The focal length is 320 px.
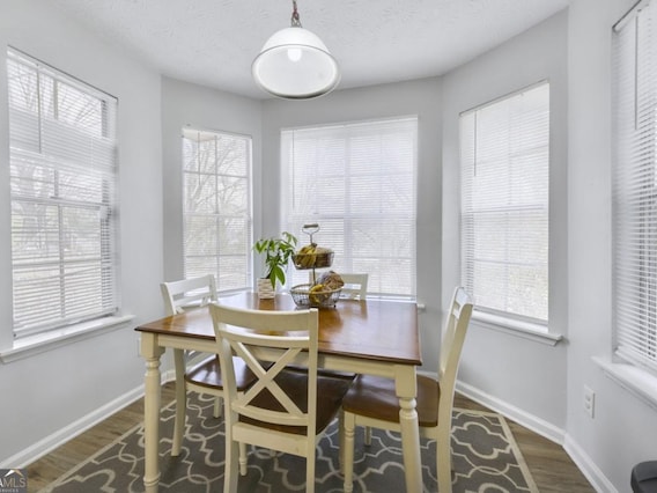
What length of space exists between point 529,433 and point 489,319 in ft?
2.34

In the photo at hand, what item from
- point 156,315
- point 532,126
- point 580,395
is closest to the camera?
point 580,395

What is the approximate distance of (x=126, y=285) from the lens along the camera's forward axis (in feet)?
7.79

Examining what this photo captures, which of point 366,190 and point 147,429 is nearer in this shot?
point 147,429

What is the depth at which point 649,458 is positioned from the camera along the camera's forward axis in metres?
1.26

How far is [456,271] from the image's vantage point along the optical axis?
2617 millimetres

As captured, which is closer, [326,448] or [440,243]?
[326,448]

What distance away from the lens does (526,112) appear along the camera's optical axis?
7.10 ft

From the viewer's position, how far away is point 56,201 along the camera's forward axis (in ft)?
6.34

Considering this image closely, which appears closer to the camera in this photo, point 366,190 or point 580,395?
point 580,395

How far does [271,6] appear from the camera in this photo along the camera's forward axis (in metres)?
1.87

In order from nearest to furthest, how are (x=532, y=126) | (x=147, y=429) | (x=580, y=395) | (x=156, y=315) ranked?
(x=147, y=429), (x=580, y=395), (x=532, y=126), (x=156, y=315)

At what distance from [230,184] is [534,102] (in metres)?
2.49

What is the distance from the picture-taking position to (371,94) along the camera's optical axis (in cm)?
290

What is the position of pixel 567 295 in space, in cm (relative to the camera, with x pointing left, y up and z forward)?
(-143, -29, 194)

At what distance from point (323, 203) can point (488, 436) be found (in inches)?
85.2

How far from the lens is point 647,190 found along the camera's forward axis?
137 cm

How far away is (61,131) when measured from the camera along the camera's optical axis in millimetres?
1959

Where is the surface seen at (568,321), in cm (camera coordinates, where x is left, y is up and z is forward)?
(-143, -44, 193)

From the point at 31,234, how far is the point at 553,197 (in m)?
3.09

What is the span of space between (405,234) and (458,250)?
46 centimetres

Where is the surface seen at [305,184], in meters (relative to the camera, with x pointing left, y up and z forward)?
(0.22, 0.59, 3.09)

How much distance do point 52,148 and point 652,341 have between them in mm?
3190
